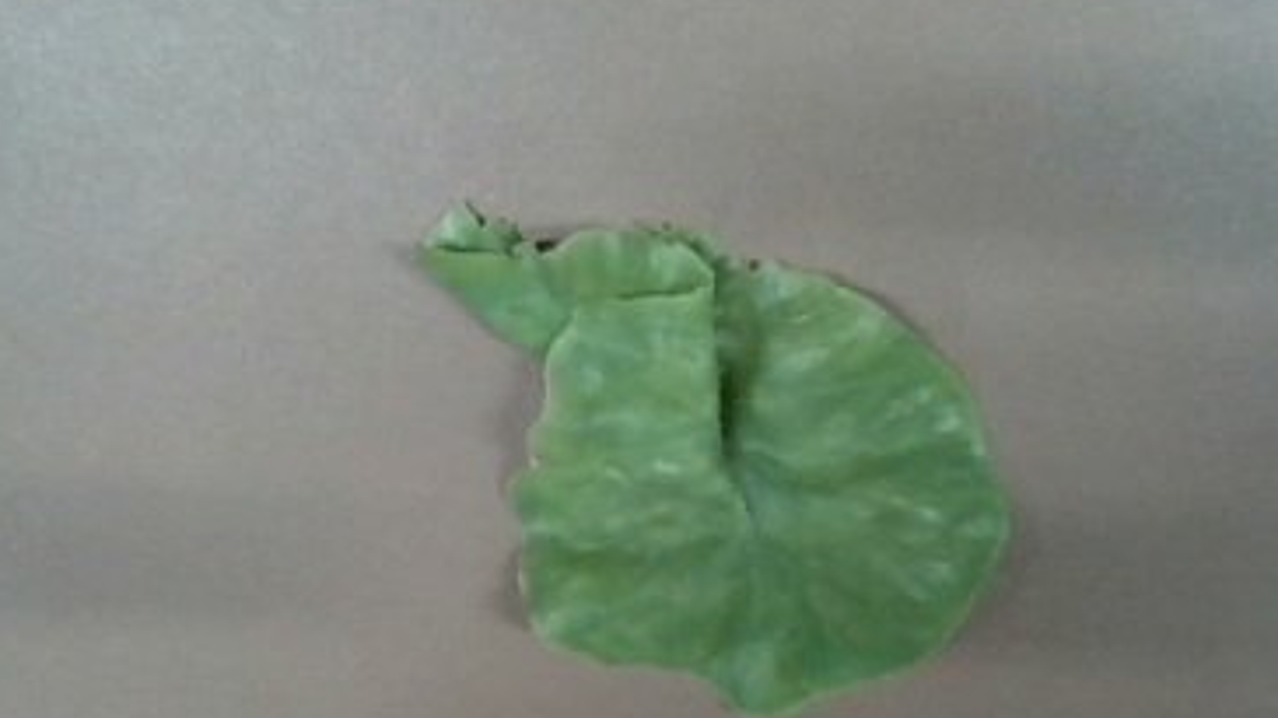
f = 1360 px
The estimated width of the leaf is 0.10 metres.
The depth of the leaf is 0.31 metres.
